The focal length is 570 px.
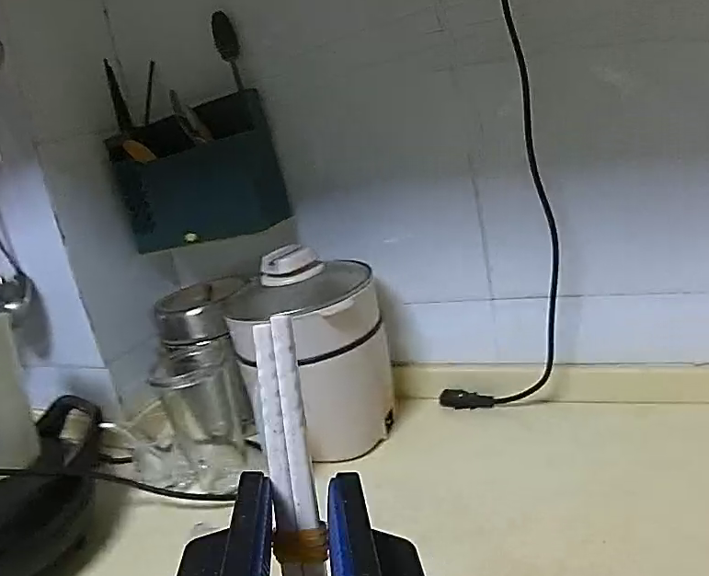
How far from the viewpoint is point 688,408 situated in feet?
1.79

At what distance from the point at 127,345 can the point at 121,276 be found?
0.09 metres

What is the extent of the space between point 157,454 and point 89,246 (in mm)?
287

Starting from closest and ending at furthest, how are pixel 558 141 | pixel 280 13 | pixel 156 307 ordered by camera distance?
pixel 558 141 → pixel 280 13 → pixel 156 307

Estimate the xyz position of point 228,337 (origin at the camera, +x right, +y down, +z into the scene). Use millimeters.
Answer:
(-144, 56, 637)

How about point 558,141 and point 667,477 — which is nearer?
point 667,477

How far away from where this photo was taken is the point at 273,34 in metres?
0.63

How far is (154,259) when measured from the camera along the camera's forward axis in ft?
2.50

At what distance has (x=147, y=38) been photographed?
27.43 inches

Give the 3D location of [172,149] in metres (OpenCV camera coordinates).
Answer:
(-0.224, -0.178, 0.675)

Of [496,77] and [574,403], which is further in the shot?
[574,403]

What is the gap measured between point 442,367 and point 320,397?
0.18m

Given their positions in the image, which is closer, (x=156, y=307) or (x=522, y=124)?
(x=522, y=124)

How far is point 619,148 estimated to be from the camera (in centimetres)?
51.9

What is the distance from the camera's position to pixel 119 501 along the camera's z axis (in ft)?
1.95

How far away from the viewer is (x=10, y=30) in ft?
1.89

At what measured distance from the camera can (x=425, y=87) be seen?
58.2 cm

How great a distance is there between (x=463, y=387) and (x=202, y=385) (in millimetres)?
309

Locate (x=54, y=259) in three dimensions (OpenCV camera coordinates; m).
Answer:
(-0.384, -0.044, 0.660)

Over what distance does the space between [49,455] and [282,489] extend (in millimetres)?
550

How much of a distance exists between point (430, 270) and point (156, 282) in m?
0.38

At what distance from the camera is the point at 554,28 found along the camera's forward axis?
50.3cm

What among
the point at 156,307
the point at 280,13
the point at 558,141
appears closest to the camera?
the point at 558,141
